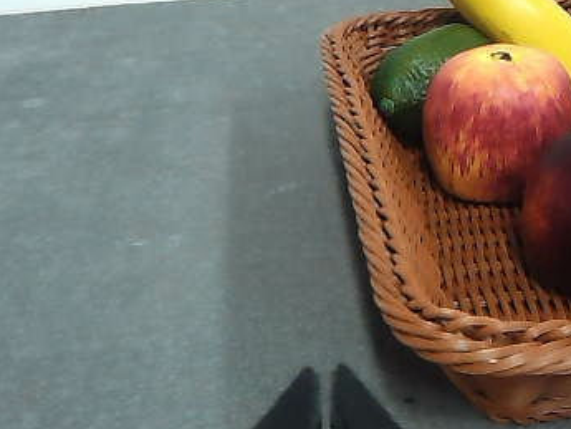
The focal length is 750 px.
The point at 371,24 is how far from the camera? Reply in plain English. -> The point at 371,24 lies at roughly 44cm from the camera.
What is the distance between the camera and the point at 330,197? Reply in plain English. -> The picture puts the point at 330,197 at a depth of 39cm.
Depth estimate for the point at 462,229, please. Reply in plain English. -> Looking through the camera, the point at 462,229 is about 34cm away.
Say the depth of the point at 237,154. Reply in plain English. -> From the lens, the point at 237,154 is about 44cm away.
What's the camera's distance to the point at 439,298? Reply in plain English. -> Looking through the camera, the point at 439,298 is about 29cm away.
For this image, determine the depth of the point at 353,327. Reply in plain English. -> The camera is separated from the point at 353,327 by 31cm.
